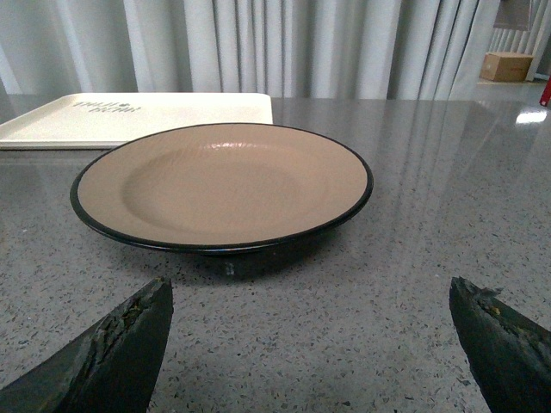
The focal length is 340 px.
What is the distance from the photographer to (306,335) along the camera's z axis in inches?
7.44

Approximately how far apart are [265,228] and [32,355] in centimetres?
14.4

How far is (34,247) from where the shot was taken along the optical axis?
0.843 ft

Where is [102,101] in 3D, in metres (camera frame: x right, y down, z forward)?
(-0.327, -0.207, 0.643)

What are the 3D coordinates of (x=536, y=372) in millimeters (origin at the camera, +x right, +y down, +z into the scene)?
(54, 34, 70)

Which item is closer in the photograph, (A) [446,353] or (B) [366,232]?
(A) [446,353]

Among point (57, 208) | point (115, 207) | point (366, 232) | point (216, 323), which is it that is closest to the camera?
point (216, 323)

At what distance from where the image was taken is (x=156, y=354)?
3.61 inches

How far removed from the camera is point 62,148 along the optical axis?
0.429 metres

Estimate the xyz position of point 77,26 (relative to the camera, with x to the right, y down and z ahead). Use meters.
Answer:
(-0.370, -0.344, 0.632)

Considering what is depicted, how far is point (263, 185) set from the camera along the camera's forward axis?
11.92 inches

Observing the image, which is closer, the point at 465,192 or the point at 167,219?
the point at 167,219

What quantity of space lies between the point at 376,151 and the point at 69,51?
63.9 centimetres

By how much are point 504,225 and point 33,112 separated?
652 millimetres

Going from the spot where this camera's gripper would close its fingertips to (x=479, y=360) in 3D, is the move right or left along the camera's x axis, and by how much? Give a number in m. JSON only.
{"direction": "right", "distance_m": 0.044}

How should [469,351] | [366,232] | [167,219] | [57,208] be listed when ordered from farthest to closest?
[57,208] → [366,232] → [167,219] → [469,351]

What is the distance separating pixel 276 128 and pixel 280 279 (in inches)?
7.06

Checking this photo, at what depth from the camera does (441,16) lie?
0.611m

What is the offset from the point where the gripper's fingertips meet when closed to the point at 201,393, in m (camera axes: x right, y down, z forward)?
(-0.043, 0.064, 0.060)

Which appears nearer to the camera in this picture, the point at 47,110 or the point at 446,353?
the point at 446,353

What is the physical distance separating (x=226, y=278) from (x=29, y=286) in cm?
12.8

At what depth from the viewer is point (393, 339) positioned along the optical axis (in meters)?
0.187

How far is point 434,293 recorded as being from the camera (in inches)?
8.59

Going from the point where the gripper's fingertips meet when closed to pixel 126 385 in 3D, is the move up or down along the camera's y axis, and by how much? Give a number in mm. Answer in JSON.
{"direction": "down", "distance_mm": 18}

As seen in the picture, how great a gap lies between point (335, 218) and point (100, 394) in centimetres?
15.8

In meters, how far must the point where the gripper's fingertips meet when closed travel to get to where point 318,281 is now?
0.131

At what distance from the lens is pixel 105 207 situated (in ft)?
0.729
